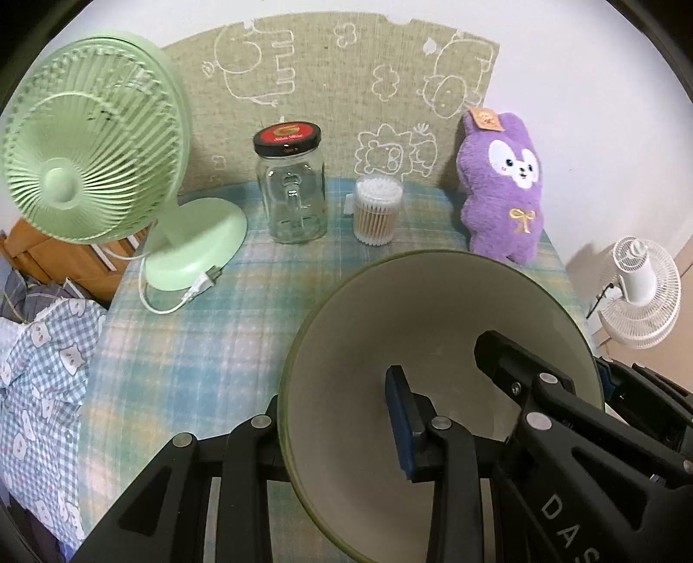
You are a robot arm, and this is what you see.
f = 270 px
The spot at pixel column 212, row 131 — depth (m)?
0.296 m.
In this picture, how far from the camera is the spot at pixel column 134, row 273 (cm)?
29.9 cm.
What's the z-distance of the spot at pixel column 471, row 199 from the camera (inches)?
12.0 in.
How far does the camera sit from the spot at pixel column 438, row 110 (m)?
0.285 m.
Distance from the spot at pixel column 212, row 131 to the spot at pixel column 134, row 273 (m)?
0.241 m.
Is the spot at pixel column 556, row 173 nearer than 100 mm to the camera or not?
No.
